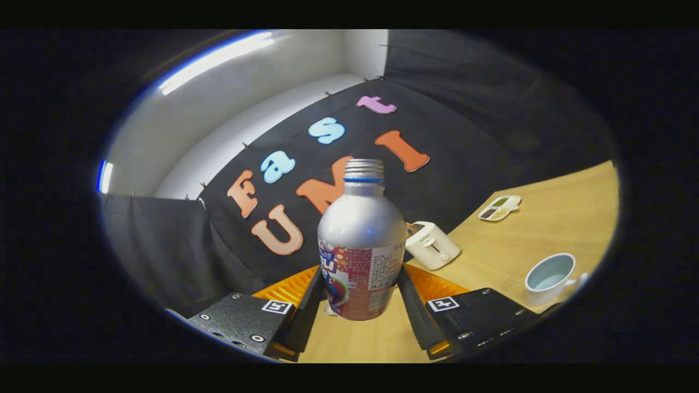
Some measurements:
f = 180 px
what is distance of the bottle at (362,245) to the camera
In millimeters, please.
97 mm

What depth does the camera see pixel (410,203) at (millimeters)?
849 mm

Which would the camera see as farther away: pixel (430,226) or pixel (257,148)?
Pixel (257,148)

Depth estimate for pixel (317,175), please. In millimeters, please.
935 mm

